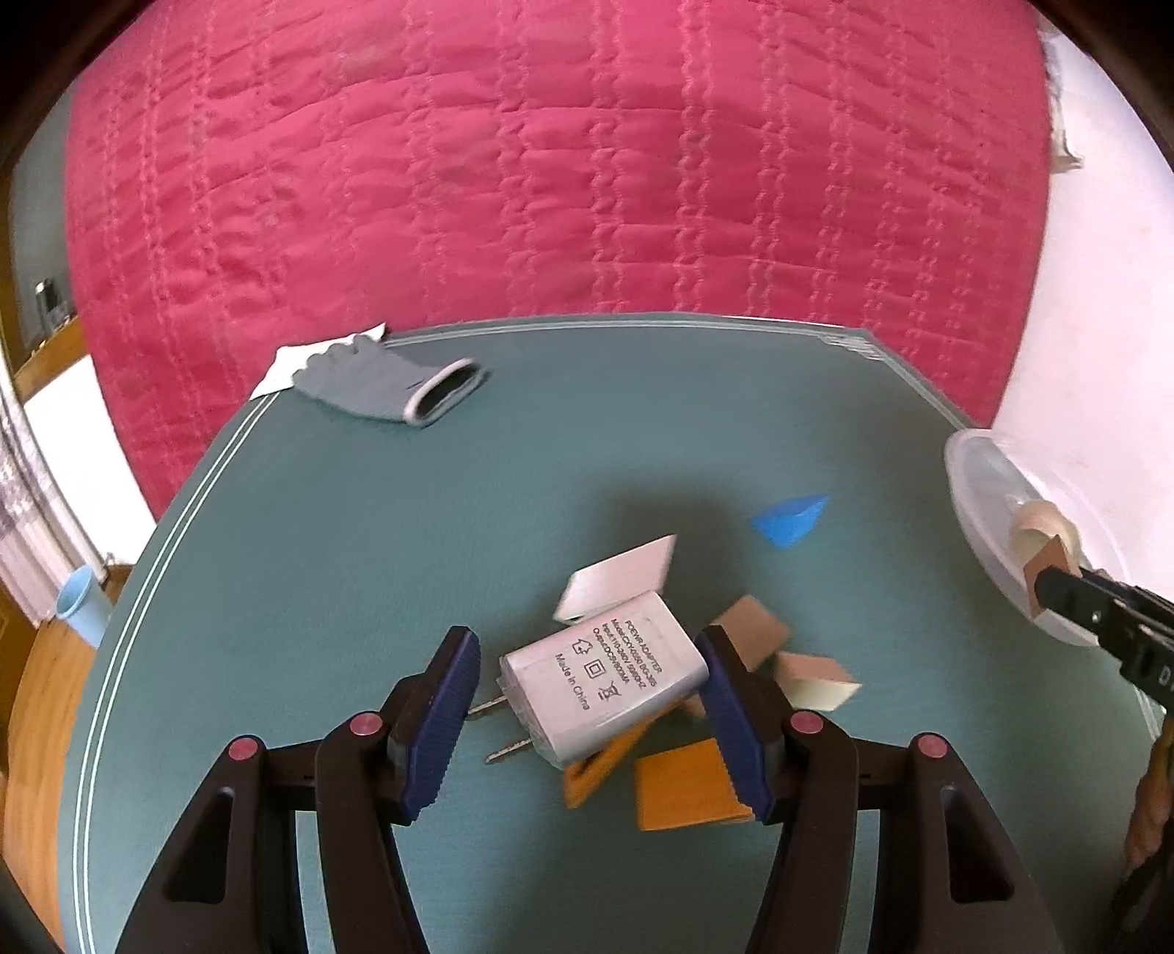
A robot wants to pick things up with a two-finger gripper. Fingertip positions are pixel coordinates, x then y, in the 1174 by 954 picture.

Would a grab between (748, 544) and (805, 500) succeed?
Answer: Yes

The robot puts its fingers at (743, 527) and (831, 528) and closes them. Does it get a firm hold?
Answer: Yes

